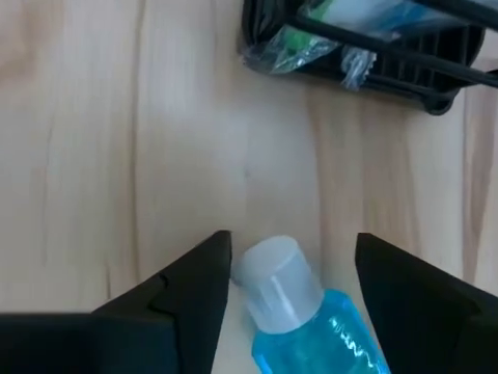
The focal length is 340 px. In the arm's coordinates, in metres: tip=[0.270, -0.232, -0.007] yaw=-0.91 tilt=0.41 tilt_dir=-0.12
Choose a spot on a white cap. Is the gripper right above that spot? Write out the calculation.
White cap: pixel (274, 275)
Spot straight below the gripper: (294, 245)
Offset right in the image ≈ -0.008 m
Offset up in the image ≈ -0.008 m
Image right, in the arm's axes = (cos(yaw), sin(yaw)) = (cos(-0.91), sin(-0.91)) = (0.614, -0.790)
Image up, in the arm's axes = (-sin(yaw), cos(yaw)) = (0.790, 0.614)
Move = offset right * image right + offset up * image up = -0.008 * (0.614, -0.790) + (-0.008) * (0.790, 0.614) = (-0.011, 0.001) m
Target = tip + move = (0.270, -0.232) + (-0.011, 0.001) = (0.259, -0.231) m
Length of the move = sqrt((-0.011)^2 + 0.001^2) = 0.011 m
Lined up (within 0.02 m)? 0.011 < 0.02, so yes
